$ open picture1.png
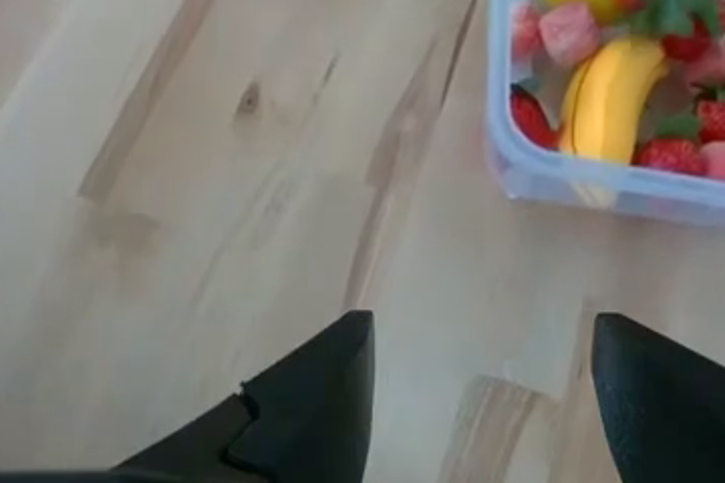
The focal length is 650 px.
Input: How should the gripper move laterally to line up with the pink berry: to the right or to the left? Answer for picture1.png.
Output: right
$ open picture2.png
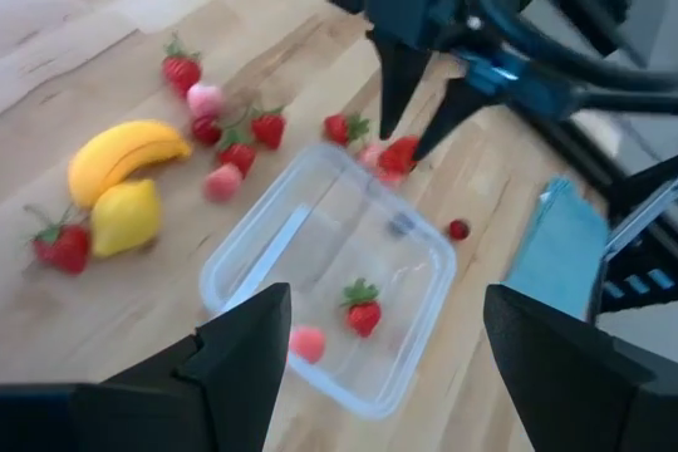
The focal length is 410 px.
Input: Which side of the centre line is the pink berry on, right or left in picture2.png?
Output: left
